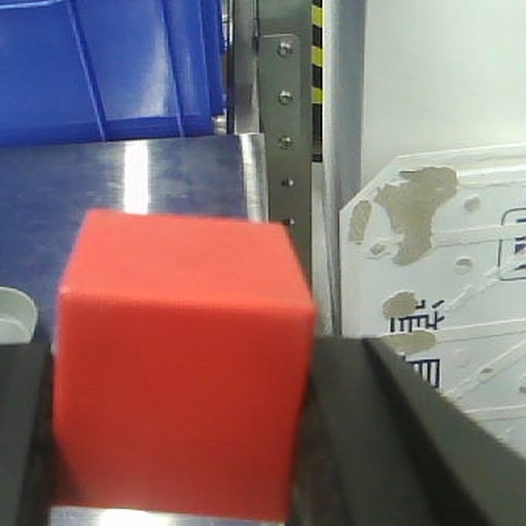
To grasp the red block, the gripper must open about 3.1 centimeters.
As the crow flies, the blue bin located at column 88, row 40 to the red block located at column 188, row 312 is 49.4 centimeters.
